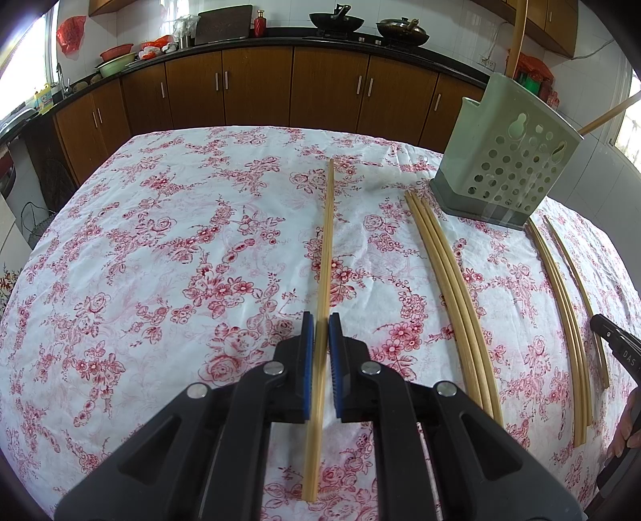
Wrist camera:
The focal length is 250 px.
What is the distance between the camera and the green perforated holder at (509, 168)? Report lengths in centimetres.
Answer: It's 15.6 cm away.
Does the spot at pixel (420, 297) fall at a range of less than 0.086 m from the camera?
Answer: nope
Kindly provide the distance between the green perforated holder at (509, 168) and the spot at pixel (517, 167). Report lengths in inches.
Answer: 0.4 in
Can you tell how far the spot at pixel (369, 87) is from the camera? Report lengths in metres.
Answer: It's about 0.976 m away.
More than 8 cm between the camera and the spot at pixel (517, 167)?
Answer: yep
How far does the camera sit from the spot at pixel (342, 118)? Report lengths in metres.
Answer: Looks like 1.128 m.
